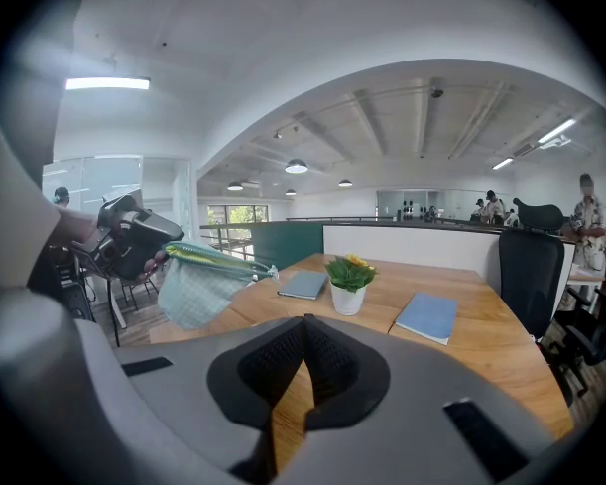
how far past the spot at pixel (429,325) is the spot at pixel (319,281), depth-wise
Roughly 32.4 centimeters
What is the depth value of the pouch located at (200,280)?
Roughly 19.6 centimeters
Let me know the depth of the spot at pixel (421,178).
Roughly 397.1 centimeters
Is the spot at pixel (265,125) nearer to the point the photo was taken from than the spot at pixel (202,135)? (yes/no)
Yes
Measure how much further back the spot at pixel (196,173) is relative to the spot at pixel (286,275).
Roughly 176.1 centimeters
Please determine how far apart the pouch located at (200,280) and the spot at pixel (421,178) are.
Roughly 595.6 centimeters
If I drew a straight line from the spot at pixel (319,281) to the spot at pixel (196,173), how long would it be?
Roughly 327.5 centimeters
